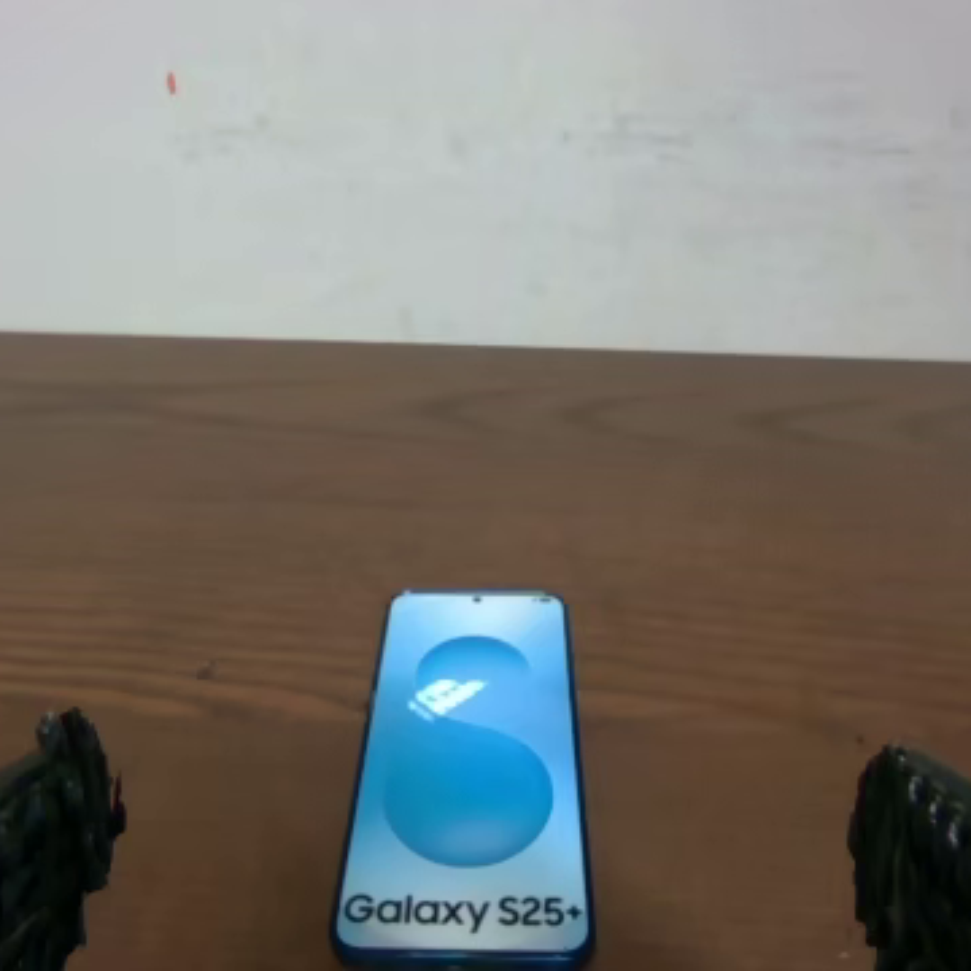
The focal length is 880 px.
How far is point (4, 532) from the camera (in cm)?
41.4
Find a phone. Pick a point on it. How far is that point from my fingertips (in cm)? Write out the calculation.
Where the fingertips would meet: pixel (474, 796), depth ≈ 9.5 cm
Phone: pixel (462, 894), depth ≈ 25.4 cm
Forward = object depth - fingertip depth = 25.4 - 9.5 = 15.9 cm
Right of the fingertips ≈ -0.5 cm
Down from the fingertips ≈ 8.5 cm
Distance = √(forward² + right² + down²) = √(15.9² + (-0.5)² + 8.5²) = 18.0 cm
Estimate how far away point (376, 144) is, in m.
0.547
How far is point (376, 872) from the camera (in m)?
0.260
